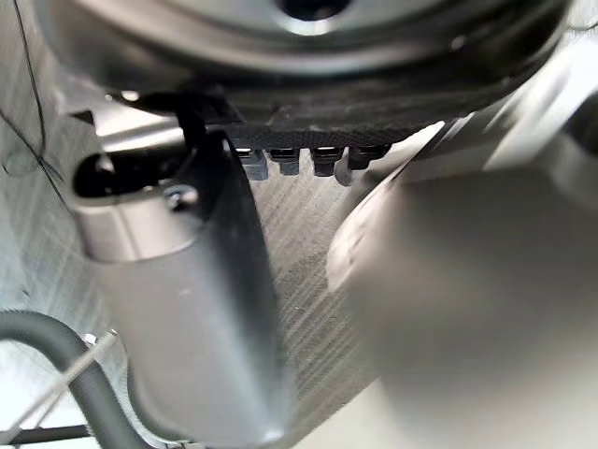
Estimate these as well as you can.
Give me the range from the camera to the floor located at <308, 243>.
A. 269 millimetres B. 168 millimetres C. 430 millimetres D. 686 millimetres
D
Note to self: check how much farther the spot at pixel <286, 385> is from the camera than the spot at pixel <526, 39>.
A. 70 millimetres B. 34 millimetres
B
Farther one, the spot at pixel <309, 420> or the spot at pixel <187, 401>?
A. the spot at pixel <187, 401> B. the spot at pixel <309, 420>
B
If I'm looking through this camera, how far away is the spot at pixel <438, 319>?
A. 44 millimetres B. 159 millimetres C. 23 millimetres D. 83 millimetres
B
Tell me if the spot at pixel <487, 309> is farther away than the spot at pixel <263, 381>.
A. Yes B. No
A
